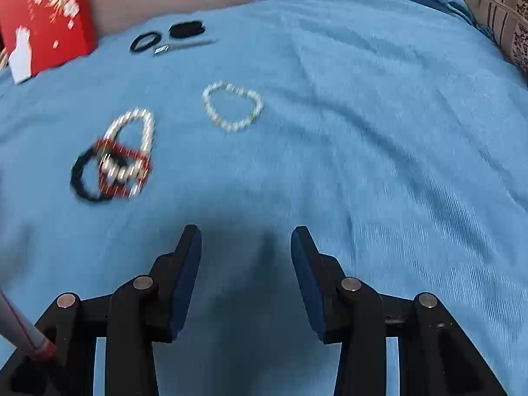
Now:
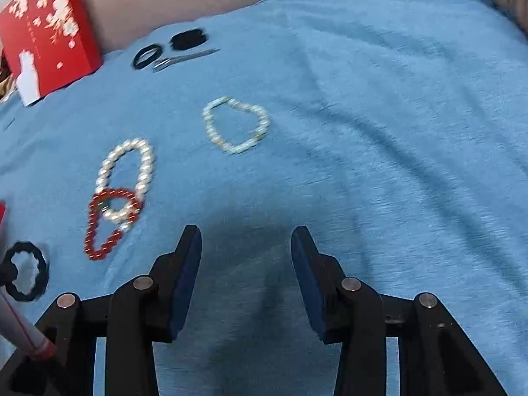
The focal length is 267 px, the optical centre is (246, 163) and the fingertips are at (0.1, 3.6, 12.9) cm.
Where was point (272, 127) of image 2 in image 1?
[265, 110]
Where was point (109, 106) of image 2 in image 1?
[108, 85]
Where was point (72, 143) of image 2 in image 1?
[69, 116]
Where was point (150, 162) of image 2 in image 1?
[152, 133]
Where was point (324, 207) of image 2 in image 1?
[311, 182]
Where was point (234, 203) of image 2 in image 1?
[230, 175]
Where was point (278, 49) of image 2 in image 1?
[272, 44]
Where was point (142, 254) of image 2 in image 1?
[141, 223]
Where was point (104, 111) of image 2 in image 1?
[102, 90]
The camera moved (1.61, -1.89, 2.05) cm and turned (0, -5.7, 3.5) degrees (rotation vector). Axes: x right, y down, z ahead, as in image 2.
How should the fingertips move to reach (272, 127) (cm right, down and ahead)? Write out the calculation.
Match in image 1: (265, 110)
Lens distortion: small
Corrected for the turn = (265, 110) rotated by (0, 5.7, -3.5) degrees = (289, 107)
Shift in y = 107 - 127 = -20 px
Pixels from centre = 107 - 163 = -56 px
Depth = (focal length * move down - pixels from centre * move ahead) / shift = (267 * (-1.89) - (-56) * 2.05) / (-20) = (-504.63 - (-114.8)) / (-20) = -389.83 / (-20) = 19.5 cm
Right of the camera = (x - centre x) * depth / focal length = (272 - 246) * 19.5 / 267 = 1.9 cm
Down from the camera = (y - centre y) * depth / focal length = (127 - 163) * 19.5 / 267 = -2.6 cm
Offset = (right, down, depth) - fingertips = (1.9, -2.6, 19.5) - (0.1, 3.6, 12.9) = (1.8, -6.2, 6.6) cm
Would closing now pinch that exact spot? no
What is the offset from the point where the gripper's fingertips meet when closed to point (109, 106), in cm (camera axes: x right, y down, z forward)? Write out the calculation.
Match in image 1: (108, 85)
Lens distortion: too large to triangulate
Depth ≈ 29.1 cm
Right of the camera ≈ -16.7 cm
Down from the camera ≈ -7.0 cm
Offset = (right, down, depth) - fingertips = (-16.7, -7.0, 29.1) - (0.1, 3.6, 12.9) = (-16.8, -10.6, 16.2) cm
Would closing now pinch that exact spot? no
